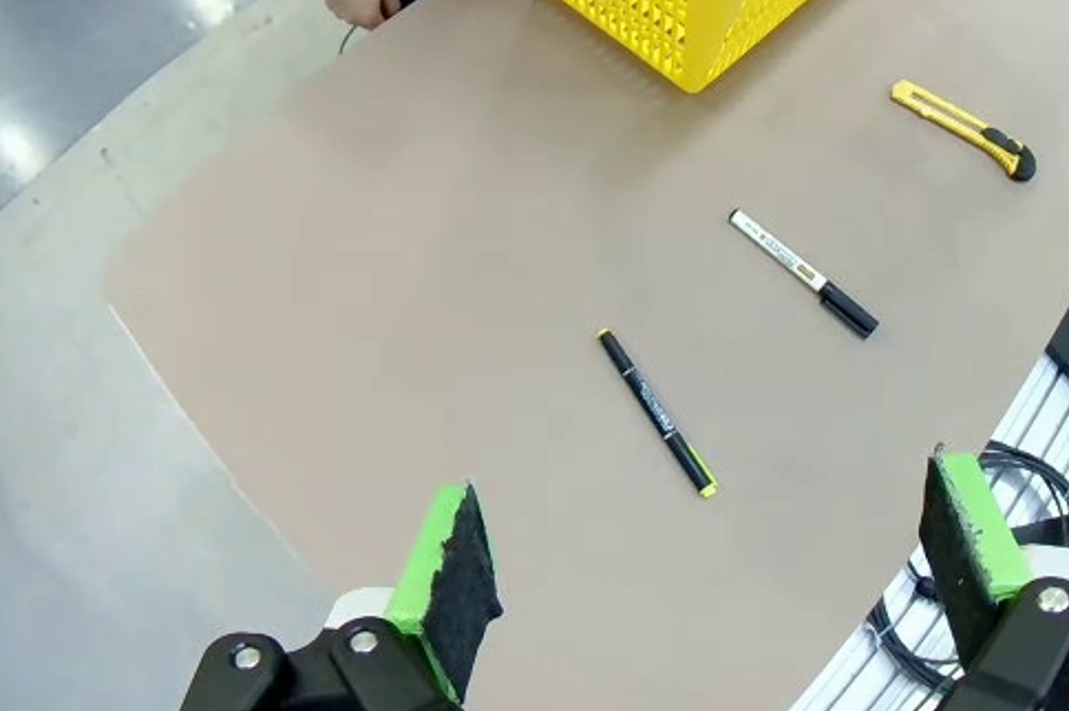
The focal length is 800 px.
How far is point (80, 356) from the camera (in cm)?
133.3
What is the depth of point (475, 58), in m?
0.649
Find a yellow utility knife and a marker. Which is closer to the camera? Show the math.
Yellow utility knife: pixel (1014, 157), depth ≈ 64.5 cm
Marker: pixel (838, 301), depth ≈ 57.3 cm
Comparison: 57.3 < 64.5
Closer to the camera: marker
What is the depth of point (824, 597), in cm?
48.6
